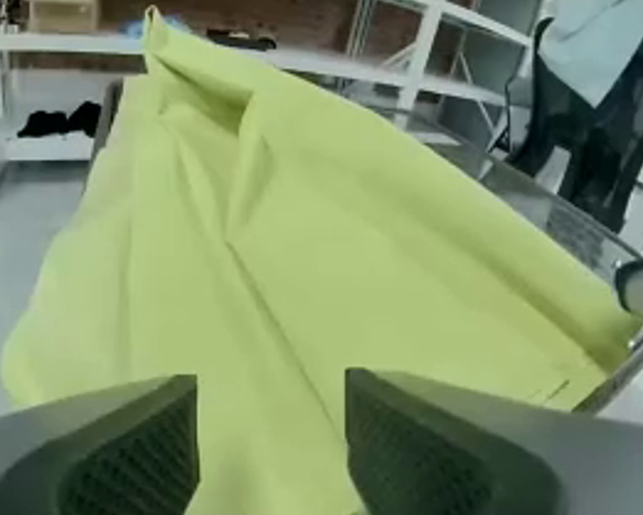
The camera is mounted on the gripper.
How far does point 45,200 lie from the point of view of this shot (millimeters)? 1172 millimeters
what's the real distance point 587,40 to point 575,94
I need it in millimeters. 217 millimeters
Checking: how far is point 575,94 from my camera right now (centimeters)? 97.6 centimeters
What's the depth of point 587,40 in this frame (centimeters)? 78.3 centimeters
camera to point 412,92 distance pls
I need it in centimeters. 179.3 centimeters
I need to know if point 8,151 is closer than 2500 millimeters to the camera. yep
